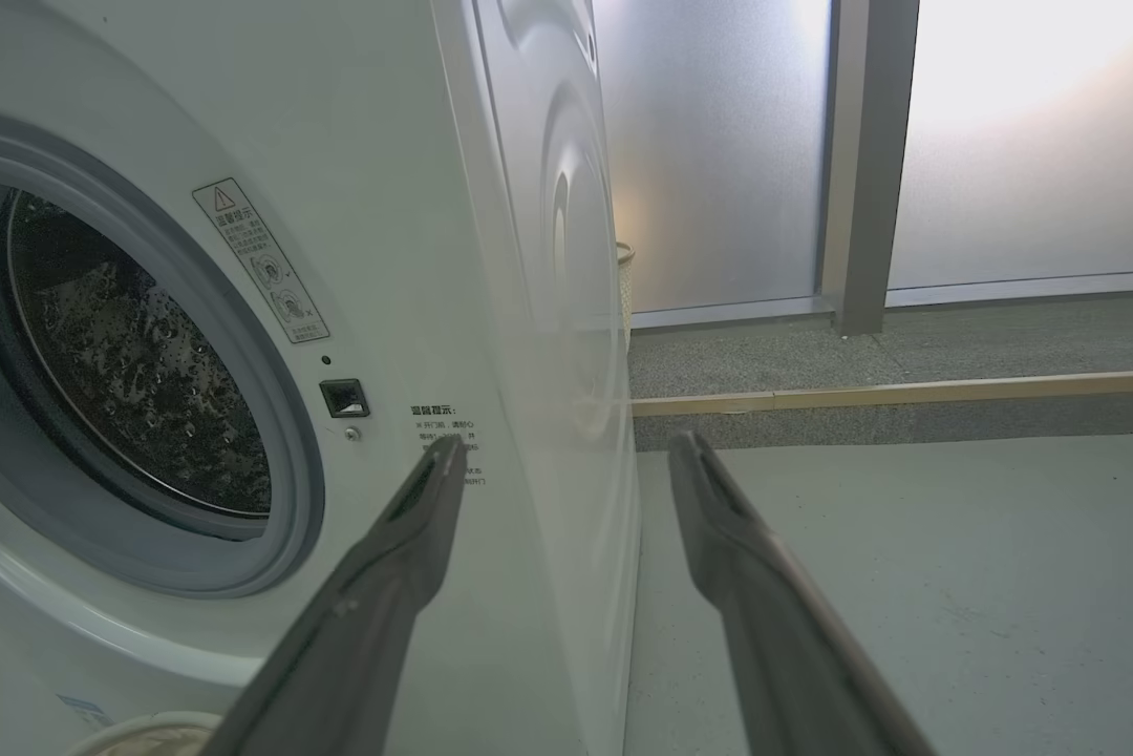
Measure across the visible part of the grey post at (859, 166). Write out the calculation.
Real size ~ 14.2 cm
Endpoints: (828, 165), (902, 169)
Apparent size = sqrt((902 - 828)**2 + (169 - 165)**2) = 74 px
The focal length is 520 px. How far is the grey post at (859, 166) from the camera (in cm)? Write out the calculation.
Distance from the camera = focal length * real size / apparent size = 520 * 14.2 / 74 = 99.8 cm
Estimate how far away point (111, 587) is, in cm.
42.5
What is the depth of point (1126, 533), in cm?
68.0
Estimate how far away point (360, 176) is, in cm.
20.6
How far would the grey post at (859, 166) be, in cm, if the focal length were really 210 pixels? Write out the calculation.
Distance from the camera = focal length * real size / apparent size = 210 * 14.2 / 74 = 40.3 cm
